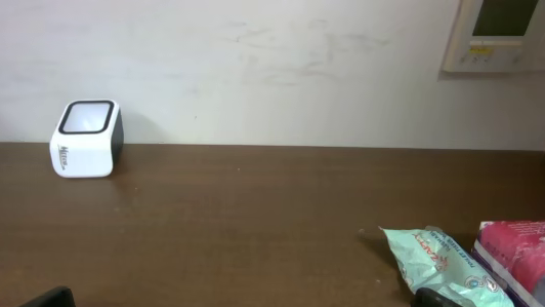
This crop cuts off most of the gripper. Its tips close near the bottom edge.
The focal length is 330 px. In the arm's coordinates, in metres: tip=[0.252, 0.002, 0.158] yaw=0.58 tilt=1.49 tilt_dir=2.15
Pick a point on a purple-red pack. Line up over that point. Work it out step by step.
Purple-red pack: pixel (520, 251)
Where the gripper would land: below the picture
Gap right in the picture ≈ 0.253 m
Gap up in the picture ≈ 0.164 m
Picture right, in the arm's axes = (cos(yaw), sin(yaw)) = (cos(0.58), sin(0.58)) = (0.836, 0.548)
Picture up, in the arm's axes = (-sin(yaw), cos(yaw)) = (-0.548, 0.836)
Move = gap right × picture right + gap up × picture up = 0.253 × (0.836, 0.548) + 0.164 × (-0.548, 0.836) = (0.122, 0.276) m
Target = tip + move = (0.252, 0.002) + (0.122, 0.276) = (0.374, 0.278) m
Distance to move = √(0.122² + 0.276²) = 0.302 m
Lined up before moving (within 0.02 m)? 0.302 ≥ 0.02, so no
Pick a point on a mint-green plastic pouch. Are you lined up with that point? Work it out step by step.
Mint-green plastic pouch: pixel (438, 267)
Where the gripper would land: below the picture
Gap right in the picture ≈ 0.181 m
Gap up in the picture ≈ 0.159 m
Picture right, in the arm's axes = (cos(yaw), sin(yaw)) = (cos(0.58), sin(0.58)) = (0.836, 0.548)
Picture up, in the arm's axes = (-sin(yaw), cos(yaw)) = (-0.548, 0.836)
Move = gap right × picture right + gap up × picture up = 0.181 × (0.836, 0.548) + 0.159 × (-0.548, 0.836) = (0.064, 0.232) m
Target = tip + move = (0.252, 0.002) + (0.064, 0.232) = (0.316, 0.234) m
Distance to move = √(0.064² + 0.232²) = 0.241 m
Lined up (within 0.02 m)? 0.241 ≥ 0.02, so no
